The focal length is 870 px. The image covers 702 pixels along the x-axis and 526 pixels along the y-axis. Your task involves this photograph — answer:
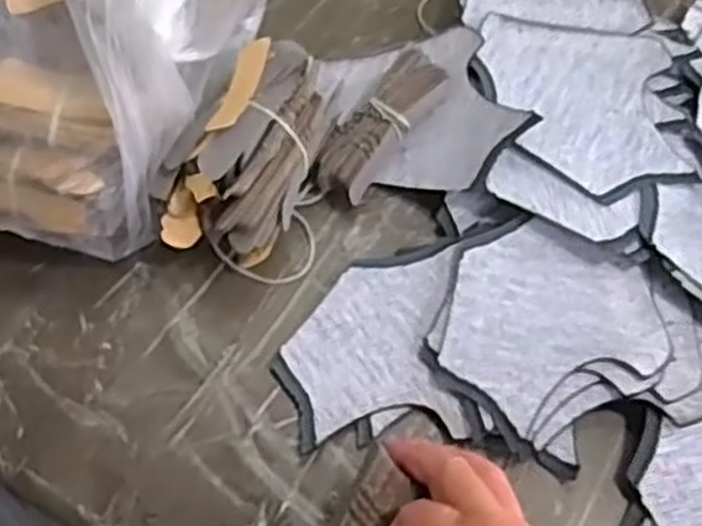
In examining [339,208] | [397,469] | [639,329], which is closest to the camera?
[397,469]

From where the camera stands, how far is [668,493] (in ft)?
1.375

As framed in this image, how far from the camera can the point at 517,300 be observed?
1.491ft

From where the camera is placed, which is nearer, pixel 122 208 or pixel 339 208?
pixel 122 208

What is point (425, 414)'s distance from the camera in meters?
0.437

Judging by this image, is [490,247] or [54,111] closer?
[54,111]

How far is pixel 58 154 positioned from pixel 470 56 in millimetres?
241

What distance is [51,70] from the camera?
434mm

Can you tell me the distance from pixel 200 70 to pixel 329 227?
11.3 centimetres

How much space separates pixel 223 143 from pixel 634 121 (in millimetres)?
223

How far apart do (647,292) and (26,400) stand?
0.317m

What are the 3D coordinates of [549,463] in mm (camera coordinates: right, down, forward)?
(93, 95, 429)

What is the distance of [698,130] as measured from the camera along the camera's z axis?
18.85 inches

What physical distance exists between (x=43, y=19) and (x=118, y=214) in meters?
0.109

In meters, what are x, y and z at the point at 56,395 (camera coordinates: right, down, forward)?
(-0.148, 0.067, 0.427)

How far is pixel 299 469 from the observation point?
41.7 cm

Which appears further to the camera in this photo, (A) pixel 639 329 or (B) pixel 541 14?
(B) pixel 541 14

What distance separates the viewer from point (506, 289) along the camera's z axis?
45.6 centimetres

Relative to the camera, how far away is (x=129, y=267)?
465 mm

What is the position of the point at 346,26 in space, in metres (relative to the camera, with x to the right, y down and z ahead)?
(-0.003, -0.155, 0.565)

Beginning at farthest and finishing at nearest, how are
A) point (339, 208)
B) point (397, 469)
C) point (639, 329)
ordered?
point (339, 208), point (639, 329), point (397, 469)

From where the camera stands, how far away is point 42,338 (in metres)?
0.440

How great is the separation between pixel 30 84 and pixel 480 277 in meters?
0.253
